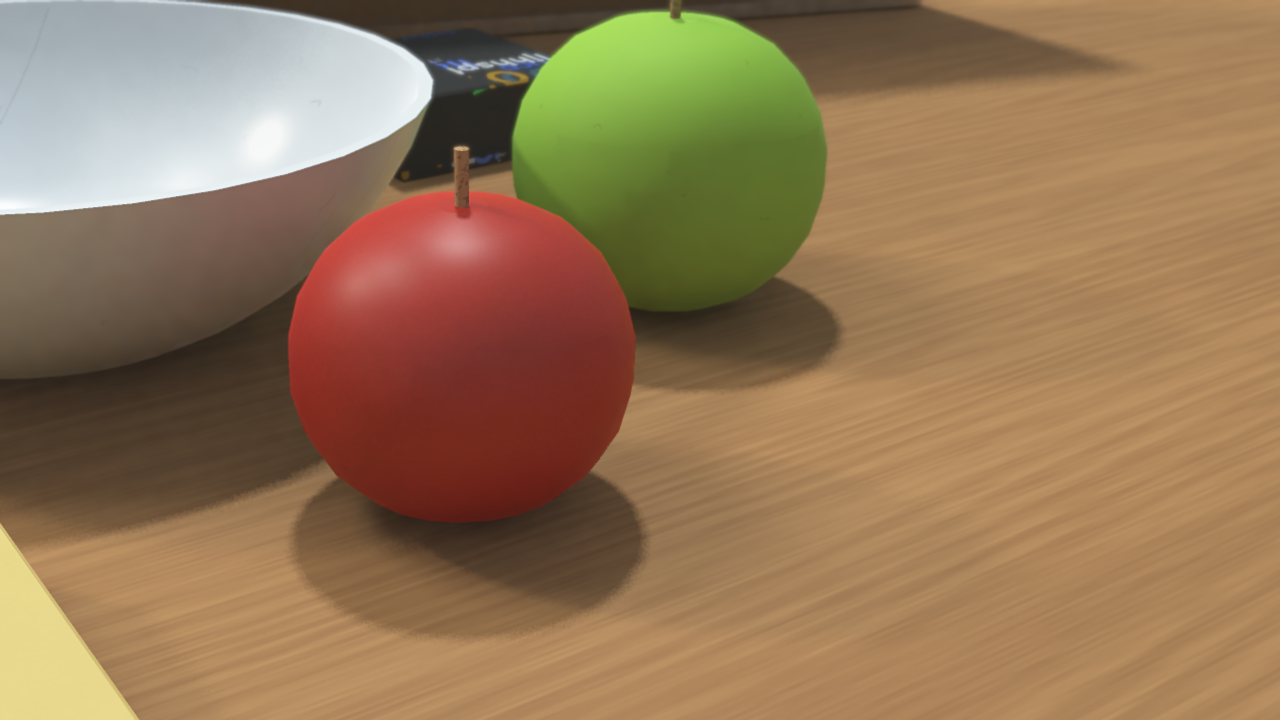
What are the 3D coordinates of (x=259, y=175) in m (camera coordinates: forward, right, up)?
(0.321, -0.072, 0.035)

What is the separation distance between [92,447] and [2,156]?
0.459 ft

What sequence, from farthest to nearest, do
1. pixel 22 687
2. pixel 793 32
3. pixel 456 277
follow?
pixel 793 32, pixel 456 277, pixel 22 687

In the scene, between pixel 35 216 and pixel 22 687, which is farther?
pixel 35 216

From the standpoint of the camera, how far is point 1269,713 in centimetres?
26.4

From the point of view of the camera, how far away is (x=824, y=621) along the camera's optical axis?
28.3cm

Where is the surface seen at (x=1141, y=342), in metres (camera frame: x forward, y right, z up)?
(0.398, 0.117, 0.004)

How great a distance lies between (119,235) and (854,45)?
0.41 meters

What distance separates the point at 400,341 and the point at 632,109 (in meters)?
0.11

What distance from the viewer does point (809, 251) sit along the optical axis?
1.465ft

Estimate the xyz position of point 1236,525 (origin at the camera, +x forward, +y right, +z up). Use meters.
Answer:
(0.318, 0.111, -0.031)

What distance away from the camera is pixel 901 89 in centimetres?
60.1

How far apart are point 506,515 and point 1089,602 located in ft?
0.33

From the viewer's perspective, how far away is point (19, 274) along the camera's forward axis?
0.31 meters

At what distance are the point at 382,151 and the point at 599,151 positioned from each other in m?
0.05

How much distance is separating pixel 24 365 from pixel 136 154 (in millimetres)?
119

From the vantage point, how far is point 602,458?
0.34 metres

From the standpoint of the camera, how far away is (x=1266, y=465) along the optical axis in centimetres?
34.1

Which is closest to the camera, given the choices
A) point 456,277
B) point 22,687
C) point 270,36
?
point 22,687

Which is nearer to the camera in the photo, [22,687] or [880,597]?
[22,687]

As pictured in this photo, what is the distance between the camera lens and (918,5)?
28.56 inches

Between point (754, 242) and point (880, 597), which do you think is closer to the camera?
point (880, 597)

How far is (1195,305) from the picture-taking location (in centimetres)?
42.0
